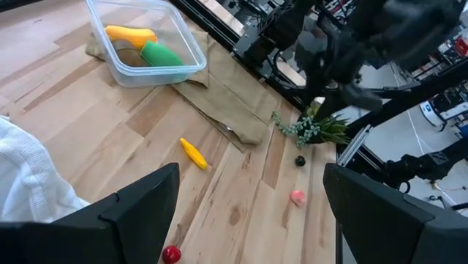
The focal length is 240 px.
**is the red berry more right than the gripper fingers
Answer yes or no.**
No

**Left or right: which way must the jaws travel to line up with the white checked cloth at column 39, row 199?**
Left

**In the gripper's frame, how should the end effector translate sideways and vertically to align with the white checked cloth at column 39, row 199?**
Left: 19 cm, down: 8 cm

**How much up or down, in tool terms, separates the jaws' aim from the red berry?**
Down: 19 cm

